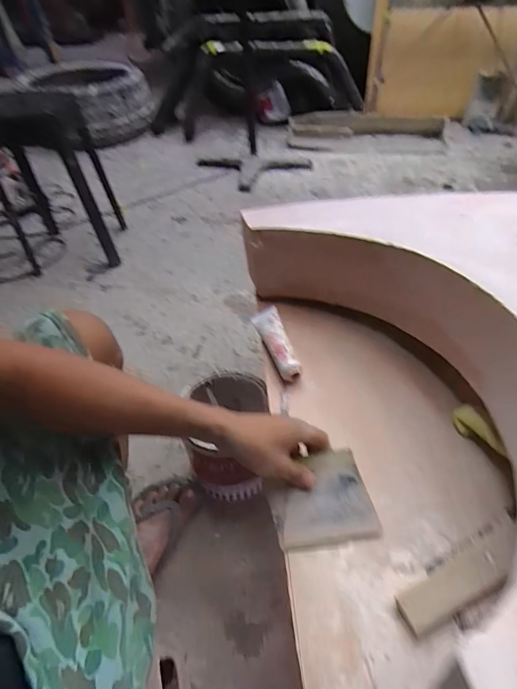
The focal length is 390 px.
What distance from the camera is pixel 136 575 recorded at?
1.362 feet

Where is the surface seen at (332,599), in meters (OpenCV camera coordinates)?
(0.080, 0.273, 0.395)

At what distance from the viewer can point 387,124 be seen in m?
1.92

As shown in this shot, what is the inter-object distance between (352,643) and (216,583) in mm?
359

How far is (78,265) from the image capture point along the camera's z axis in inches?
53.18

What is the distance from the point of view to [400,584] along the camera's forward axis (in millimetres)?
396

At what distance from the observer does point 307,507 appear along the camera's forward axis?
452 mm

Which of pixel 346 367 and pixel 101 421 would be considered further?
pixel 346 367

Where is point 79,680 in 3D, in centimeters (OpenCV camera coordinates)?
(-14.6, 27.8, 31.6)

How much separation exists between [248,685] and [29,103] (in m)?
1.42

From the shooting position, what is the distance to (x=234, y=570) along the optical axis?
674 mm

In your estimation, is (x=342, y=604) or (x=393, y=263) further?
(x=393, y=263)

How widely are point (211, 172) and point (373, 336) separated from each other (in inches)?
56.59

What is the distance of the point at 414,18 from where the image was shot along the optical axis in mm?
1778

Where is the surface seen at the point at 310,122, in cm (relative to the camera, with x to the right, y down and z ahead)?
(26.3, -105.4, 195.6)

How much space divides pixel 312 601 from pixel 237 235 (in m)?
1.29

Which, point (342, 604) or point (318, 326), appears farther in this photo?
point (318, 326)

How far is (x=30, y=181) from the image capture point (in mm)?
1508

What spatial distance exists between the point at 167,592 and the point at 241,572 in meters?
0.13

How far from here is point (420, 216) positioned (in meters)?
0.66

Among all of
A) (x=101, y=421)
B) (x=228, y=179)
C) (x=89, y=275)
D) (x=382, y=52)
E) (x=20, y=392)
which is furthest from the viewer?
(x=382, y=52)

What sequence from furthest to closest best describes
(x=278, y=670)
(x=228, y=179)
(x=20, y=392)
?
(x=228, y=179) > (x=278, y=670) > (x=20, y=392)

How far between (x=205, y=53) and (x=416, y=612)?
7.804 ft
